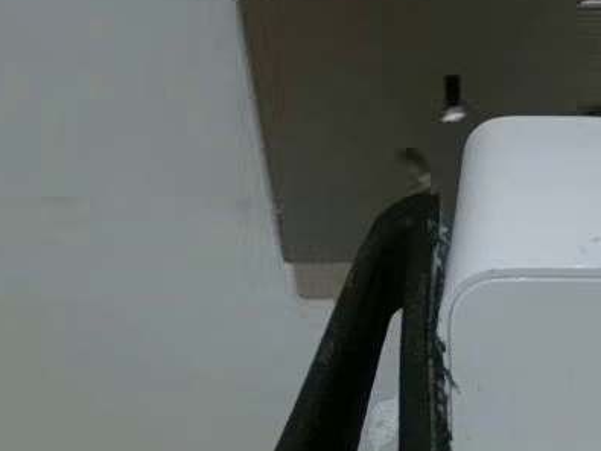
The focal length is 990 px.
(1) Compare the grey wall socket at pixel (493,0) with the spot at pixel (308,282): which one is closer to the camera?
Solution: The grey wall socket at pixel (493,0).
(2) Which is more close to camera, the spot at pixel (489,290) or the spot at pixel (221,110)?
Solution: the spot at pixel (489,290)
(3) quick q: the spot at pixel (410,64) farther from cam than the spot at pixel (66,316)?
Solution: no
(4) Could you estimate how far the spot at pixel (499,29) is from the camera (centimeters)?
Solution: I'd say 17.8 cm.
(5) How far does the camera sit from the spot at pixel (426,43) (centimeters)?
Solution: The camera is 18.2 cm from the spot at pixel (426,43).
